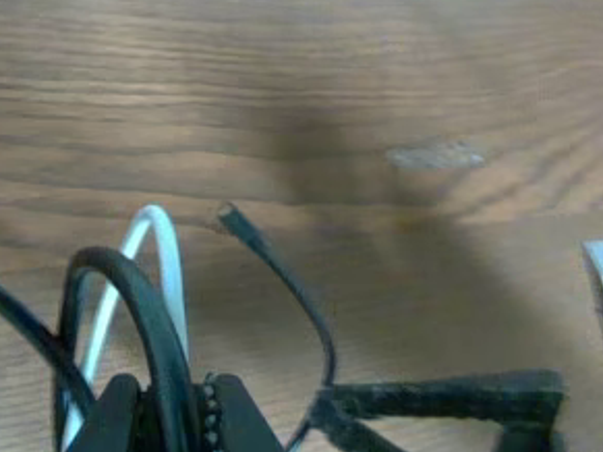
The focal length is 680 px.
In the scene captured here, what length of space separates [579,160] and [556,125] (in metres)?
0.03

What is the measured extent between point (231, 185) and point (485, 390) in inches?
6.61

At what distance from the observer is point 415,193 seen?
1.418 feet

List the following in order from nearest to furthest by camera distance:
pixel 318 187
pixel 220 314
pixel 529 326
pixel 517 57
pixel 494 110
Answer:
pixel 220 314 → pixel 318 187 → pixel 529 326 → pixel 494 110 → pixel 517 57

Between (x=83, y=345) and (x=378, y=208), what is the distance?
196mm

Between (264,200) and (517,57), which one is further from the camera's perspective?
(517,57)

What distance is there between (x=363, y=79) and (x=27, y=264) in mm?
243

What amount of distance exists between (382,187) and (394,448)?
19.5 centimetres

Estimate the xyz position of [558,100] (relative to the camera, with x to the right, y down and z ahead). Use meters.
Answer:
(0.192, -0.097, 0.548)

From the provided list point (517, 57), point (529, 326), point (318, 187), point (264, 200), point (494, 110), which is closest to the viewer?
point (264, 200)

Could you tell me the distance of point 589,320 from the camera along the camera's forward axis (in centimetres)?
49.8

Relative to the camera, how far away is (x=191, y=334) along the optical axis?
1.049ft

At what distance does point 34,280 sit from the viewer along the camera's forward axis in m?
0.28

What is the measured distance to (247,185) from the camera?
35.9 centimetres

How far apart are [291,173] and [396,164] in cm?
8.1

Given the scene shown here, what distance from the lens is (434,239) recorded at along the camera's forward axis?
43.2cm

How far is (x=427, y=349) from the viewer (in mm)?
407

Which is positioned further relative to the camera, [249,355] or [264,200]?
[264,200]

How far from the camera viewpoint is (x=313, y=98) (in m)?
0.40

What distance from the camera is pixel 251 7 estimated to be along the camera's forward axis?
39.0 cm

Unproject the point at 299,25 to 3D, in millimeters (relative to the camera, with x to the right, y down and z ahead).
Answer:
(-2, -122, 409)

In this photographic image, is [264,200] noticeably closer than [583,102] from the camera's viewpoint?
Yes

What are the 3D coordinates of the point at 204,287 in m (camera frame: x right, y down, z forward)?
(-0.048, 0.030, 0.330)
